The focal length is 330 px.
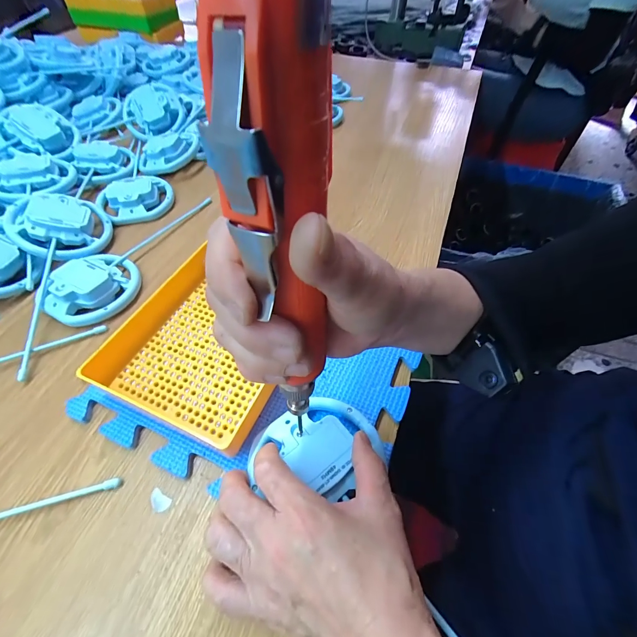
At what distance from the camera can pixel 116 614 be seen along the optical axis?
8.51 inches

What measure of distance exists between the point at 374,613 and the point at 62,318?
1.234 feet

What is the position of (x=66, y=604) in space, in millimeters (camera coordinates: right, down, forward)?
(-168, 190, 220)

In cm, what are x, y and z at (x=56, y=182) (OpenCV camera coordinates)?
(-36.4, -18.9, 46.1)

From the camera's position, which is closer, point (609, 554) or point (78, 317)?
point (609, 554)

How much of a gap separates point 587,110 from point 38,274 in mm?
1693

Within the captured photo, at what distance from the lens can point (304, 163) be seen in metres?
0.102

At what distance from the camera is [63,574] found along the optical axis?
0.229 m

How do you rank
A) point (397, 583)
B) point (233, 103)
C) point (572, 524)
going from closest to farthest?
point (233, 103)
point (397, 583)
point (572, 524)

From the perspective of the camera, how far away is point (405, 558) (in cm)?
17.6

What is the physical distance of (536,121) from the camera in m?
1.185

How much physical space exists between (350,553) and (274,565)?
4.2 centimetres

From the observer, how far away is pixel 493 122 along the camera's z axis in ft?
3.807

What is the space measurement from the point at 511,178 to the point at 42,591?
154.5 centimetres

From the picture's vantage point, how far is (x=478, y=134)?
45.36 inches

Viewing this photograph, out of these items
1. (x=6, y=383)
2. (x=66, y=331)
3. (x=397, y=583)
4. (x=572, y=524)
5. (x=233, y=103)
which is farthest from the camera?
(x=66, y=331)

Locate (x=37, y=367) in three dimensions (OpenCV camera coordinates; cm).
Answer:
(-27.7, 4.9, 32.6)

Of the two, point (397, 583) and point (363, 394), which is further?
point (363, 394)

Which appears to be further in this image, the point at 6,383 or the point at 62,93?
the point at 62,93

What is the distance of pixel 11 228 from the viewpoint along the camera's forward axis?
38.2 centimetres

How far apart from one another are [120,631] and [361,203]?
0.488m

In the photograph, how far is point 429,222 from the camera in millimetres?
464

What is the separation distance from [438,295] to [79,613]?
31.0 cm
